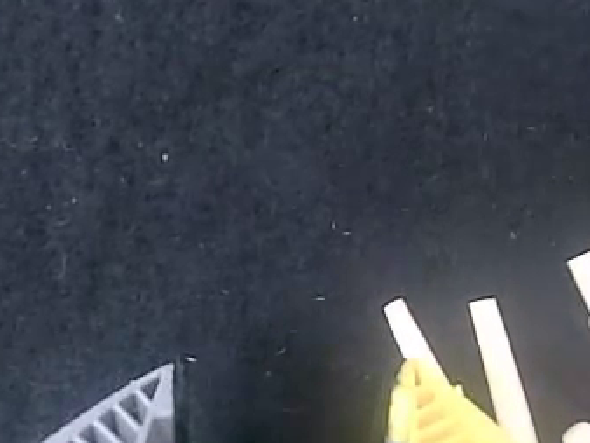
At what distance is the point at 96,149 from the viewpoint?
0.149 metres

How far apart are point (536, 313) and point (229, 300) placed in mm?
53

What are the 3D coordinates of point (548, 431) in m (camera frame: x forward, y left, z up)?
(0.133, -0.042, -0.035)

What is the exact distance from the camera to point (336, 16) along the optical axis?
0.501 ft

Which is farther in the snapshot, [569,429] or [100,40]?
[100,40]

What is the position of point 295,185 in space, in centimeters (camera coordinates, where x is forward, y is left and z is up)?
(14.5, 0.0, 0.6)

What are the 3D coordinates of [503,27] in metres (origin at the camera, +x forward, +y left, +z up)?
(0.150, -0.038, 0.035)

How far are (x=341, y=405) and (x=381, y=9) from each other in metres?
0.074

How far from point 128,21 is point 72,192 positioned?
0.035 m

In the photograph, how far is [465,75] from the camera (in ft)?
0.488

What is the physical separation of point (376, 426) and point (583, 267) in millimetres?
45

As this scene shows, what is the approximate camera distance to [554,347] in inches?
5.37

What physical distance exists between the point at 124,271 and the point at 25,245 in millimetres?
20

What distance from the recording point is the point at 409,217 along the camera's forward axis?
5.64 inches

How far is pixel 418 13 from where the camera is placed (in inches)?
5.98

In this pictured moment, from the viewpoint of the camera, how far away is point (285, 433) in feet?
0.444

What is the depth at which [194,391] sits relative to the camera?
13.8 centimetres

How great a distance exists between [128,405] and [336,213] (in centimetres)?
5.4

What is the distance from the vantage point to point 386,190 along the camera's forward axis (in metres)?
0.144
